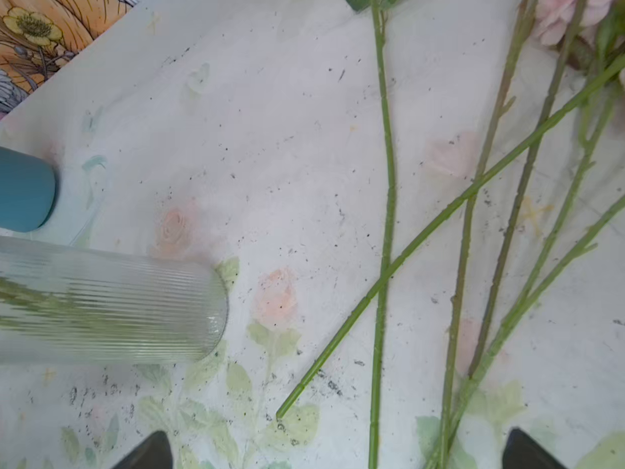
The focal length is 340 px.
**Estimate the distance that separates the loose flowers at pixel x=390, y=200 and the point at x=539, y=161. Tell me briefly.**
Around 10.0 centimeters.

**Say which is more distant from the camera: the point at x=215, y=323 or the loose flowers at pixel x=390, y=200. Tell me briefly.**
the point at x=215, y=323

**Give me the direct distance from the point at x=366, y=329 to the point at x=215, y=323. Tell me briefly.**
Best guess: 13.7 centimeters.

